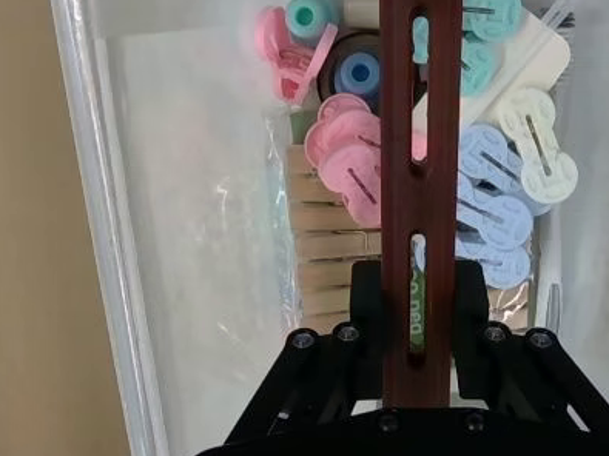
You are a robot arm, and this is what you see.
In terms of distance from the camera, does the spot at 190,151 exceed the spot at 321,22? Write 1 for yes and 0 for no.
1
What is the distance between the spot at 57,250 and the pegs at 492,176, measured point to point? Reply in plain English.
Straight-line distance, the spot at 57,250 to the pegs at 492,176: 294 mm.
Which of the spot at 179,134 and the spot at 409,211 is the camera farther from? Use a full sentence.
Looking at the spot at 179,134 and the spot at 409,211, the one further back is the spot at 179,134.
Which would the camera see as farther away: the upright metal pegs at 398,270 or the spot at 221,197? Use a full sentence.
I can't find the upright metal pegs in this picture.
